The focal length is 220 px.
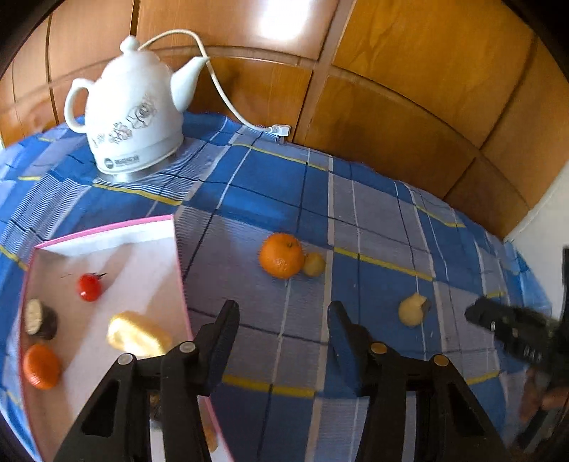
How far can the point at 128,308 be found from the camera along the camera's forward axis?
150 mm

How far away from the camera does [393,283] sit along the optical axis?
9.53 inches

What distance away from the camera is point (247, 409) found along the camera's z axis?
5.22 inches

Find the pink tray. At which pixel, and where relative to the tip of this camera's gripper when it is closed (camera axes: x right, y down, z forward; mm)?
(107, 231), offset (-169, -51, 29)

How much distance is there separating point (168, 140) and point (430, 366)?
34.0 centimetres

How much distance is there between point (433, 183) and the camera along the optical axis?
401 millimetres

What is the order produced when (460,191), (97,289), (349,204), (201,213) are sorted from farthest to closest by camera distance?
1. (460,191)
2. (349,204)
3. (201,213)
4. (97,289)

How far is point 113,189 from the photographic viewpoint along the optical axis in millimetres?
220

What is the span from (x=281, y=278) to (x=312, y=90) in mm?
327

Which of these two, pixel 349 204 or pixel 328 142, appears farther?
pixel 328 142

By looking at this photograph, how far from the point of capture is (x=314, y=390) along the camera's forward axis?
153 millimetres

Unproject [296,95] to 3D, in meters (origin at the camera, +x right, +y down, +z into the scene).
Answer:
(0.024, -0.268, 0.316)

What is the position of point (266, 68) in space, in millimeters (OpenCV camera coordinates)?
(-28, -305, 279)

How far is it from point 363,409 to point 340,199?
268mm

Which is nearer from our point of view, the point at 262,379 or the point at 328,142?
the point at 262,379

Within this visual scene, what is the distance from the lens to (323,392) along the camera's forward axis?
154 mm

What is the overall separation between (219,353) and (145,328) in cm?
7.8

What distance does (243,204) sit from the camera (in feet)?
0.813
